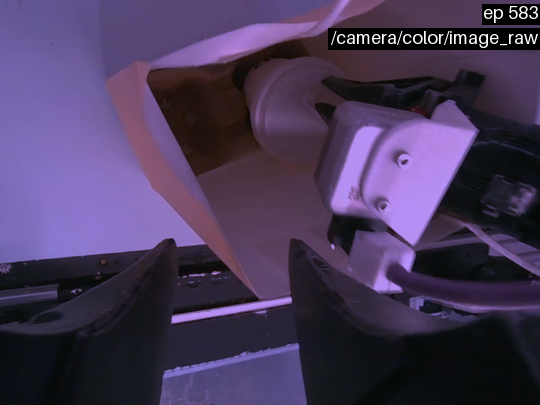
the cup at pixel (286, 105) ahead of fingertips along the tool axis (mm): 170
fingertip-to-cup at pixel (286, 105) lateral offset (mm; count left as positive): -43
